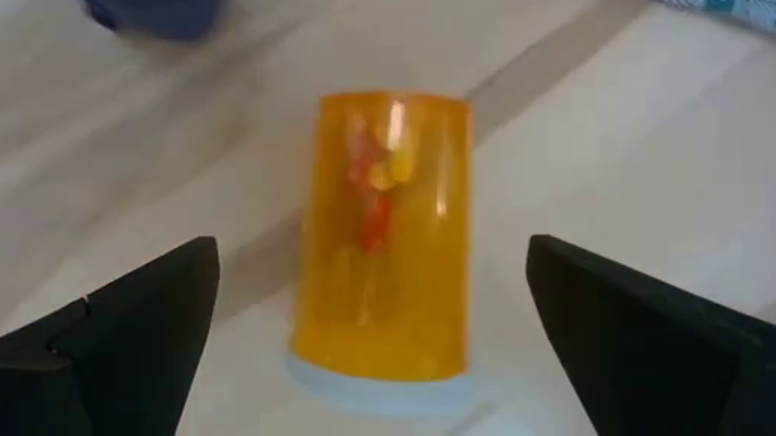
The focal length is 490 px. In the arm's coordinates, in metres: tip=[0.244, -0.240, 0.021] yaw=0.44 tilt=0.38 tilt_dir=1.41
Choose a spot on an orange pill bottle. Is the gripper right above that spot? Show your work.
Orange pill bottle: pixel (382, 235)
Where the gripper would land: (358, 239)
Error right in the picture: about 0.006 m
Error up in the picture: about 0.001 m
Picture right, in the arm's axes = (cos(yaw), sin(yaw)) = (cos(0.44), sin(0.44)) = (0.905, 0.426)
Picture up, in the arm's axes = (-sin(yaw), cos(yaw)) = (-0.426, 0.905)
Move = error right * picture right + error up * picture up = 0.006 * (0.905, 0.426) + 0.001 * (-0.426, 0.905) = (0.005, 0.003) m
New position = tip + move = (0.244, -0.240) + (0.005, 0.003) = (0.249, -0.237) m
Distance to move = sqrt(0.005^2 + 0.003^2) = 0.006 m
Lined up (within 0.02 m)? 0.006 < 0.02, so yes
